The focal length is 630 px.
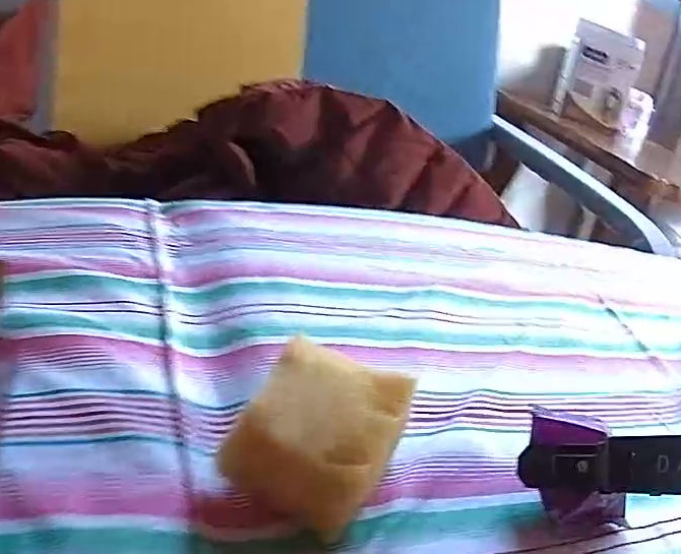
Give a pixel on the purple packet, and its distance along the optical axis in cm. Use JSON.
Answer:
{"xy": [582, 507], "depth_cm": 23.8}

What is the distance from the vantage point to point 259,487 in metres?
0.21

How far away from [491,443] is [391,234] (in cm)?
23.6

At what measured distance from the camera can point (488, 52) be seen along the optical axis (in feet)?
3.56

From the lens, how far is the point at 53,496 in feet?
0.65

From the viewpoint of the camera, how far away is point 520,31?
1416 millimetres

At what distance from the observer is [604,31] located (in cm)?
122.5

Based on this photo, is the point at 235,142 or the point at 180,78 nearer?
the point at 235,142

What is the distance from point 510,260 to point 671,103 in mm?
1479

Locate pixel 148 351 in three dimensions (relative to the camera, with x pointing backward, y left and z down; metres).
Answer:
(-0.287, 0.091, 0.034)

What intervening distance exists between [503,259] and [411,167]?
21.2 centimetres

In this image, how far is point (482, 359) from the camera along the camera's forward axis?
1.172ft

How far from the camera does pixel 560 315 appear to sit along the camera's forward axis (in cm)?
44.4

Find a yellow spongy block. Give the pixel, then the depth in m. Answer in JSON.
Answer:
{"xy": [318, 436], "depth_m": 0.217}

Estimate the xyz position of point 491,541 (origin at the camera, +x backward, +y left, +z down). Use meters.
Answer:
(-0.228, -0.063, 0.101)

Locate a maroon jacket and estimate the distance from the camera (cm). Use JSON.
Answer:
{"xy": [303, 151], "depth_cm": 65.9}

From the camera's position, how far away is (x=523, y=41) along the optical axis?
1427mm

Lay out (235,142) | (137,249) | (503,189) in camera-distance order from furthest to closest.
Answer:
(503,189) → (235,142) → (137,249)

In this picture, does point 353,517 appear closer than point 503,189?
Yes

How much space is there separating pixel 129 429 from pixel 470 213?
0.53 meters
